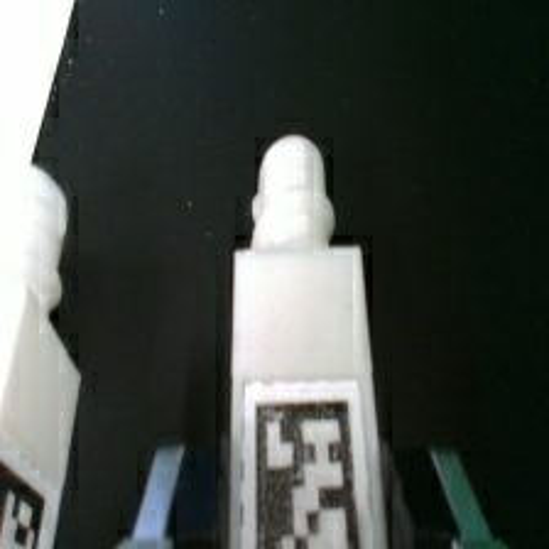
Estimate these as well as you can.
camera range to the spot at (x=496, y=150): 143 millimeters
camera-to-spot at (x=248, y=292) distance: 83 millimeters
camera depth of the spot at (x=263, y=145): 141 millimeters
camera depth of the spot at (x=287, y=212): 90 millimeters
farther one between the spot at (x=341, y=50) and the spot at (x=172, y=371): the spot at (x=341, y=50)
